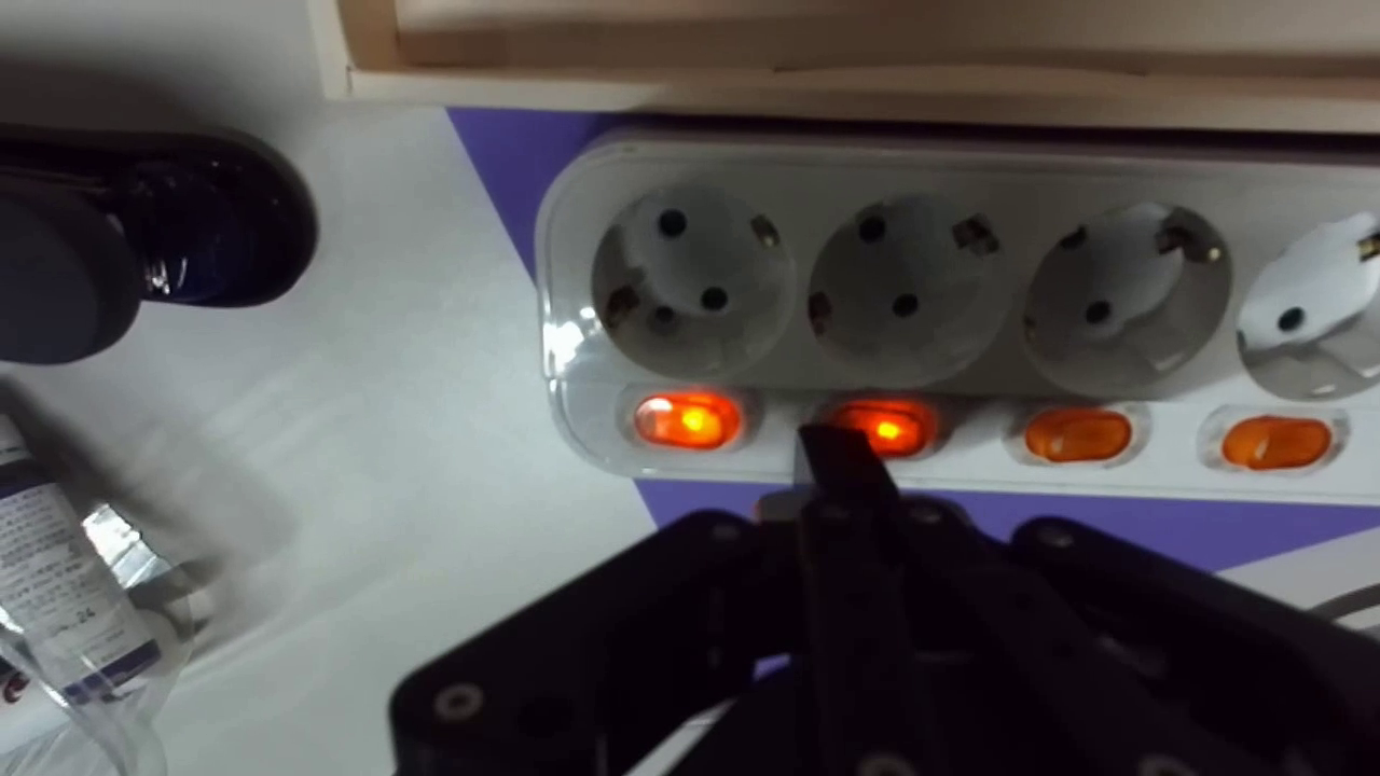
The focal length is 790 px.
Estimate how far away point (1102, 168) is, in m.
0.146
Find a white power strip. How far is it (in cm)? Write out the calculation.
Location: (989, 281)
Endpoints: (954, 488), (964, 143)
Size in the image = √((964 - 954)² + (488 - 143)²) = 345 px
Physical size ≈ 7.4 cm
Distance from the camera = focal length · physical size / size in the image = 790 · 7.4 / 345 = 16.9 cm
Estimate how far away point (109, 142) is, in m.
0.174
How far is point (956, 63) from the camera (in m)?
0.167
